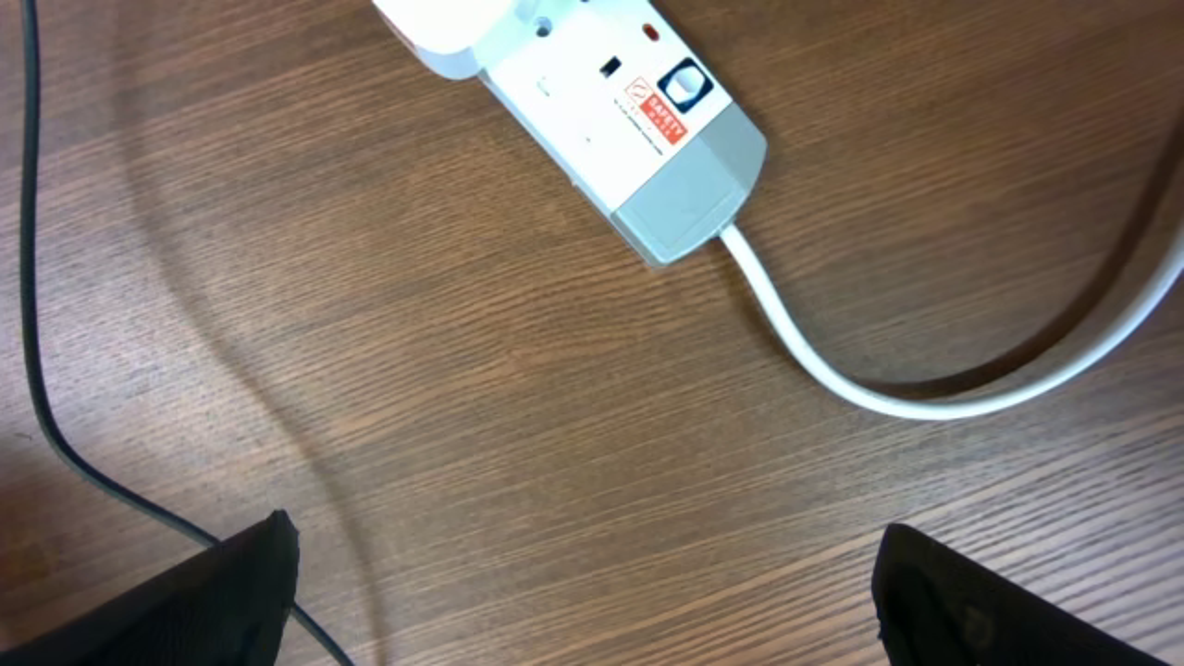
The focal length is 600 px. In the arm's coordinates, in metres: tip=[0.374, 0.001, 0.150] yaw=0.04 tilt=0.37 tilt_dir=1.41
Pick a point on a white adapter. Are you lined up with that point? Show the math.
White adapter: pixel (618, 100)
Where the gripper would land: (559, 390)
Gap right in the image ≈ 0.020 m
Gap up in the image ≈ 0.111 m
Image right, in the arm's axes = (cos(yaw), sin(yaw)) = (cos(0.04), sin(0.04)) = (0.999, 0.040)
Image up, in the arm's axes = (-sin(yaw), cos(yaw)) = (-0.040, 0.999)
Move = gap right × image right + gap up × image up = 0.020 × (0.999, 0.040) + 0.111 × (-0.040, 0.999) = (0.016, 0.112) m
Goal = tip + move = (0.374, 0.001) + (0.016, 0.112) = (0.390, 0.113) m
Distance to move = √(0.016² + 0.112²) = 0.113 m
Lined up (within 0.02 m)? 0.113 ≥ 0.02, so no
